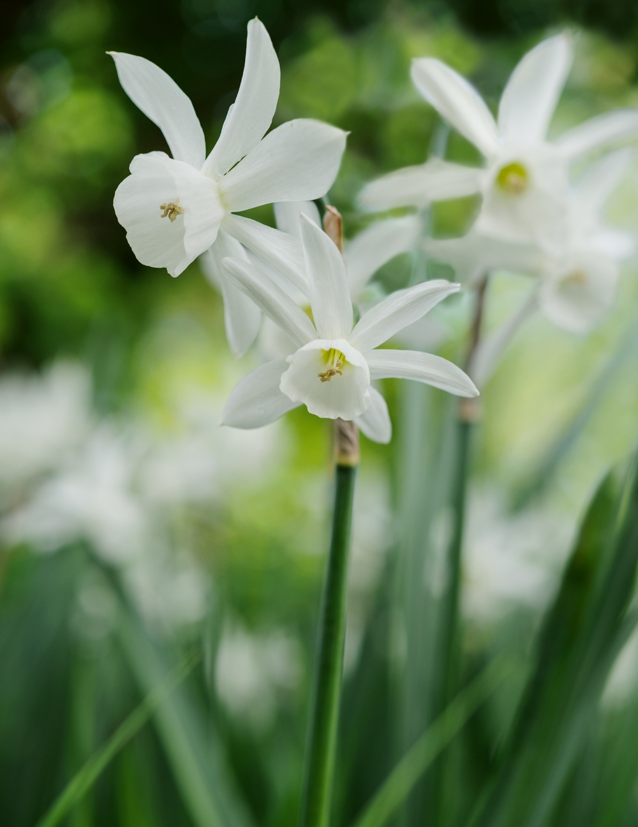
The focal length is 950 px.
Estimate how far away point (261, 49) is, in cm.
20.8
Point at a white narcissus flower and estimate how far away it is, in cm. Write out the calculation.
Position in the image: (222, 177)
Opposite edges: (231, 343), (251, 21)
Span in the image = sqrt((251 - 231)**2 + (343 - 21)**2) = 323 px
Real span ~ 7.5 cm
Distance from the camera = focal length * real span / span in the image = 950 * 7.5 / 323 = 22.1 cm
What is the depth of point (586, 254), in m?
0.303
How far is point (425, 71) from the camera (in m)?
0.258
